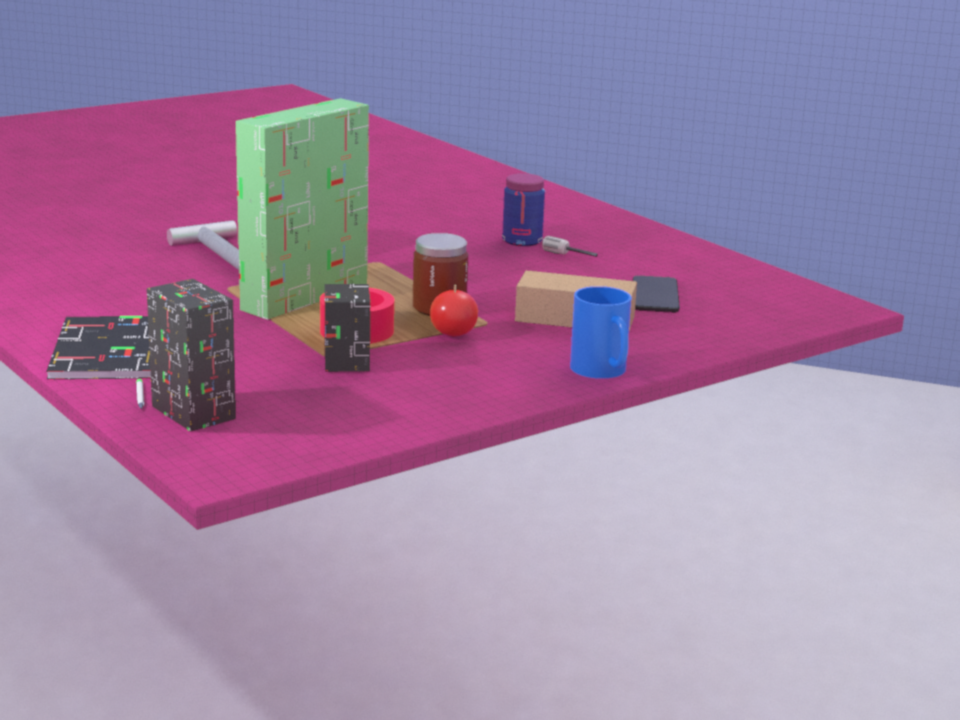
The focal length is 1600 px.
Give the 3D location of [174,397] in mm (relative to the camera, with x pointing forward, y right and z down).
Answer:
(1927, -369, 45)

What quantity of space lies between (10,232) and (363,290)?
2.635 ft

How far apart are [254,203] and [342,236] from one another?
6.82 inches

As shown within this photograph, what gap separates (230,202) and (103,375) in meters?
0.814

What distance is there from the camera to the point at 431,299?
2.291m

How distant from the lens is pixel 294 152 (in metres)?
2.225

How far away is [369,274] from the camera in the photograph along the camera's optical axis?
2471 mm

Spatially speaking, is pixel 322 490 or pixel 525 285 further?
pixel 525 285

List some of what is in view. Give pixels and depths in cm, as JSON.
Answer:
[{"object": "screwdriver", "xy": [562, 246], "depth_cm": 258.8}, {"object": "phone", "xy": [656, 294], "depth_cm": 241.3}]

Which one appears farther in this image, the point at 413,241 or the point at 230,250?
the point at 413,241

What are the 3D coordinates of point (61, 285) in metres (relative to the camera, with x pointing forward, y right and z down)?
(2.382, -0.625, -0.111)

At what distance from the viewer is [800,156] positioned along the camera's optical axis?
4.367m

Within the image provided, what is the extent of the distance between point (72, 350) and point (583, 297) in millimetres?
683

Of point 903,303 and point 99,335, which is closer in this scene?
point 99,335

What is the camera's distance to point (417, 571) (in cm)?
339.0

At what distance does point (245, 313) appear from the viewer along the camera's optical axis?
7.542 feet

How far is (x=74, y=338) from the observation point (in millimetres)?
2153

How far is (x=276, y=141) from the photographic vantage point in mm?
2192
